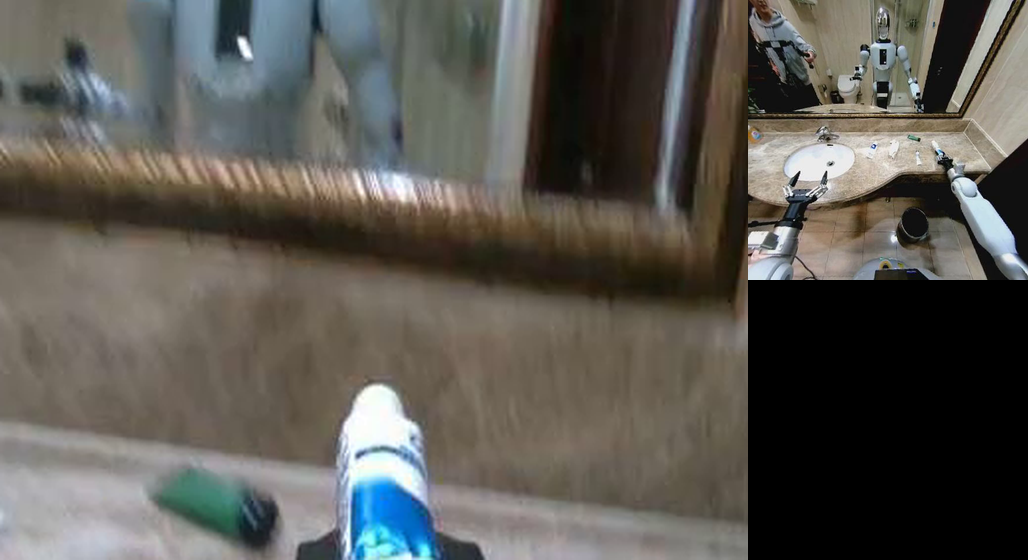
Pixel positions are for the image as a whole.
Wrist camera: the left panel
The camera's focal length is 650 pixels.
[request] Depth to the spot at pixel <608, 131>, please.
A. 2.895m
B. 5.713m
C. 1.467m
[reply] C. 1.467m
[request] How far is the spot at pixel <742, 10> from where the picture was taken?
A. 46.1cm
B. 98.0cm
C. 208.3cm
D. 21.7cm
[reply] A. 46.1cm
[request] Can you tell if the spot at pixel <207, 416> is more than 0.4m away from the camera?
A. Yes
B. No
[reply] A. Yes
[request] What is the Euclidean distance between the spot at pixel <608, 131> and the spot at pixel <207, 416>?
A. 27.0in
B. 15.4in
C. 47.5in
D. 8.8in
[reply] C. 47.5in
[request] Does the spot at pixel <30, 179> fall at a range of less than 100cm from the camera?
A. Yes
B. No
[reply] A. Yes
